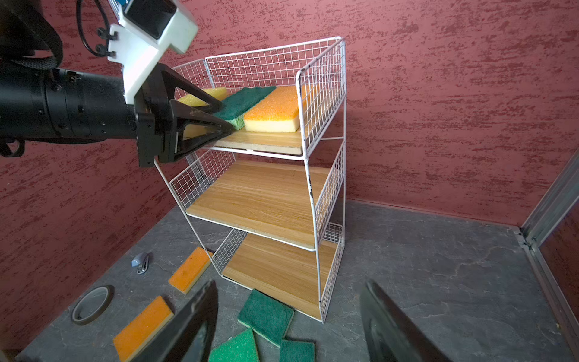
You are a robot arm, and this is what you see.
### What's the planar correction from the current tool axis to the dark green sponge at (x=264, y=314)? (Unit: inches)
left: 1.8 in, down: 15.2 in

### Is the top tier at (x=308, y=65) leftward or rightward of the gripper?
right

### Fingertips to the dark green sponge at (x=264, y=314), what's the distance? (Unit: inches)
17.6 in

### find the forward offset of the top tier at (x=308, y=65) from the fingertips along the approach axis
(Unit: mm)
153 mm

